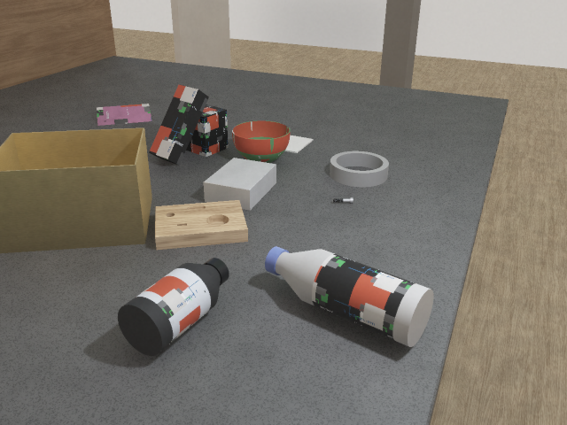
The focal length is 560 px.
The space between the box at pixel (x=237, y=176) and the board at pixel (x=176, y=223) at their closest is 7 millimeters.
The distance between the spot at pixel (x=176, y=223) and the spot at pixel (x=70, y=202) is 133 millimeters.
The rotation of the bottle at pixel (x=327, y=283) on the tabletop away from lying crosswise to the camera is 36°.
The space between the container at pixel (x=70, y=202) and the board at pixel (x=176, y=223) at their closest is 10 millimeters.
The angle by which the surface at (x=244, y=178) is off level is 0°.
